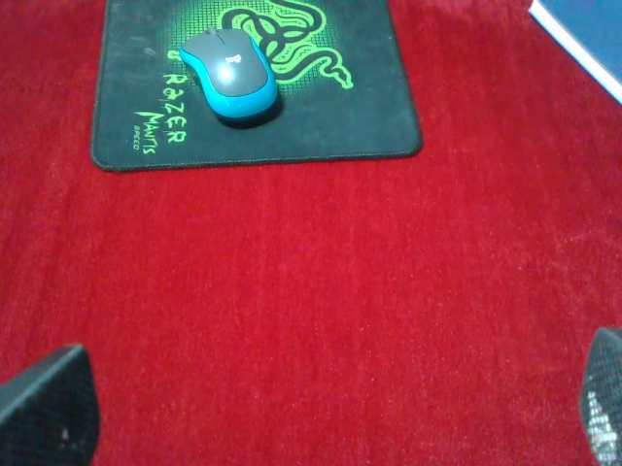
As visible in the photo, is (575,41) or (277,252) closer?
(277,252)

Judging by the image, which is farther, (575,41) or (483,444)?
(575,41)

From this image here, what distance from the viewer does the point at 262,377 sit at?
0.350 m

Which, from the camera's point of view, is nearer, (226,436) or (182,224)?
(226,436)

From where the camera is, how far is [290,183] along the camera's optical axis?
1.395 feet

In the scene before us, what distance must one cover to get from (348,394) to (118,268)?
0.549 feet

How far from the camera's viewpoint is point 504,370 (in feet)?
1.179

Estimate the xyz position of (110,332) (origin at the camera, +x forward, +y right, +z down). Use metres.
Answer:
(0.359, -0.125, 0.058)

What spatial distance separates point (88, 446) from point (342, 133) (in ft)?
1.253

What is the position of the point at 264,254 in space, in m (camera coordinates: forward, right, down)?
(0.393, -0.035, 0.012)

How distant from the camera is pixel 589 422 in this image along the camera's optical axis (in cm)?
9.7

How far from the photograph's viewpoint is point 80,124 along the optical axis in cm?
44.4

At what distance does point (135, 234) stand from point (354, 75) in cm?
21.9

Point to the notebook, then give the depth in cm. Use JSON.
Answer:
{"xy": [588, 33], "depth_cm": 49.3}

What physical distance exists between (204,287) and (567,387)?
0.979ft

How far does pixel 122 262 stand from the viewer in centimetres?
38.5

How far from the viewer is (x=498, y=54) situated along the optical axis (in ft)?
1.662

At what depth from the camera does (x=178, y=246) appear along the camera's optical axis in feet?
1.290

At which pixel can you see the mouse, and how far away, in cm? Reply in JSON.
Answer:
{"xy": [230, 73], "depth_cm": 43.0}
